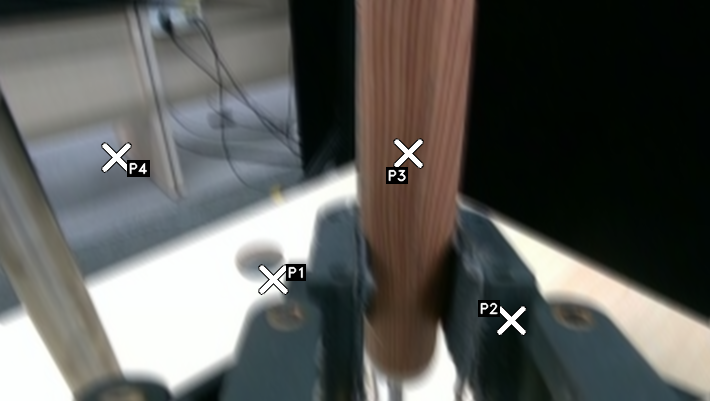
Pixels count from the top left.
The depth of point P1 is 46.7 cm.
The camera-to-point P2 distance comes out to 7.7 cm.
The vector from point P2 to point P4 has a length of 240.9 cm.
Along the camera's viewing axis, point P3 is 7.9 cm out.
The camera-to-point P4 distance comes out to 218.9 cm.
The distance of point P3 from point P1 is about 40.8 cm.
